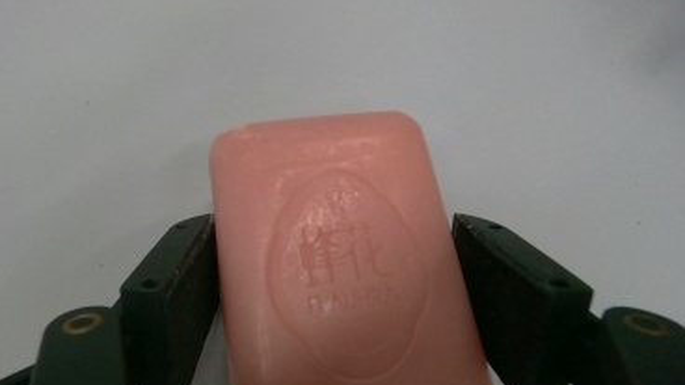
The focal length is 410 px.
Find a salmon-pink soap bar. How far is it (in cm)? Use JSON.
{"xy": [360, 369], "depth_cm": 7.5}
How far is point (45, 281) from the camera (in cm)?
10.6
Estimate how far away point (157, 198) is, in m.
0.12
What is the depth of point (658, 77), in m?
0.14
